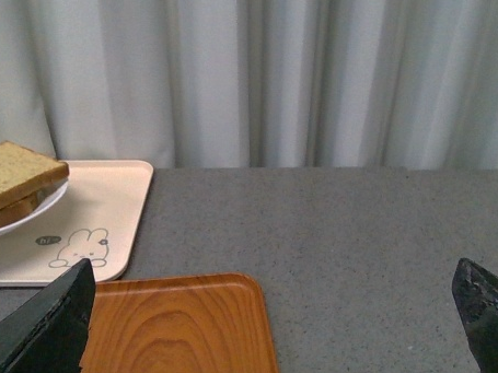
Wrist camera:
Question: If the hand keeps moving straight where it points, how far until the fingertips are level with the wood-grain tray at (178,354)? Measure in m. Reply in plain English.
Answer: The fingertips would come level with the wood-grain tray at (178,354) after a forward move of 0.189 m.

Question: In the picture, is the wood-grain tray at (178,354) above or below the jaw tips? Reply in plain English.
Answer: The wood-grain tray at (178,354) appears below the jaw tips in the picture.

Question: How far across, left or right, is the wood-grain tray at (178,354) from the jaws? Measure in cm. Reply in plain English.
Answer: The left/right gap between the gripper fingers and the wood-grain tray at (178,354) measures 5.6 cm left.

